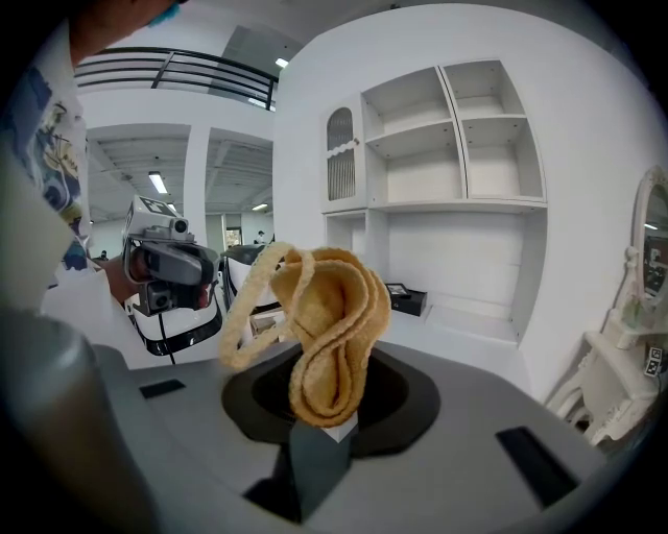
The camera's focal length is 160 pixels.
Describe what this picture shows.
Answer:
A fisheye view from a gripper shows a folded yellow cloth in front of it, with a person holding another device on the left and white shelves and a vanity with a mirror in the background.
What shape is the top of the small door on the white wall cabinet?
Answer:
The top of the cabinet door's glass panel is arched.
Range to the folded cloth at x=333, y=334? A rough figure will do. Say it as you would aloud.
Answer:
Seven centimetres
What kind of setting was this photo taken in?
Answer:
It was taken indoors, in a bright room with white walls and white furniture.
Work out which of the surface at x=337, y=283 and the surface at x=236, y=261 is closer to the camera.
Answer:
The surface at x=337, y=283
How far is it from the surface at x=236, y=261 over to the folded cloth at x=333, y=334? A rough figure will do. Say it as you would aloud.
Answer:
One hundred twelve centimetres
